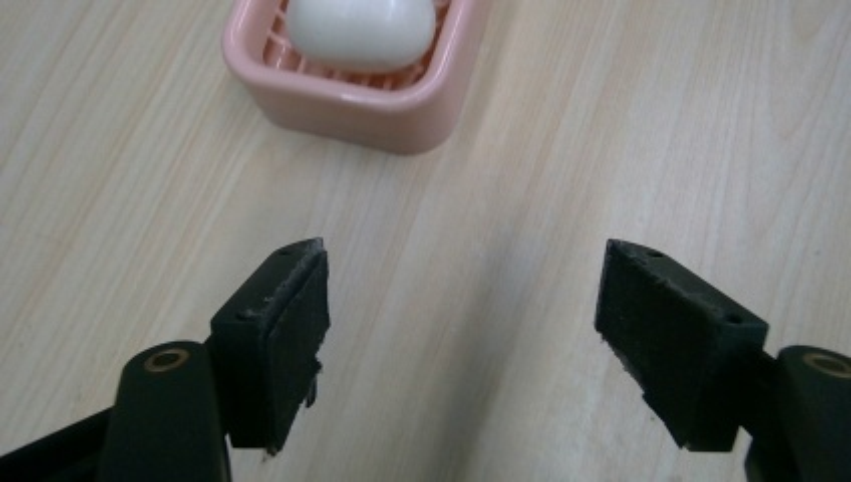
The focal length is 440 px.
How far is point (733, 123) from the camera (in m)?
0.164
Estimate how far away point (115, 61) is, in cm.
19.5
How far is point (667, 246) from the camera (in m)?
0.156
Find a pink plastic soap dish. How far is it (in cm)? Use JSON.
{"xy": [392, 113], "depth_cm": 14.5}
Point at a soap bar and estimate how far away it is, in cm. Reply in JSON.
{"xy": [358, 35], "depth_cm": 13.9}
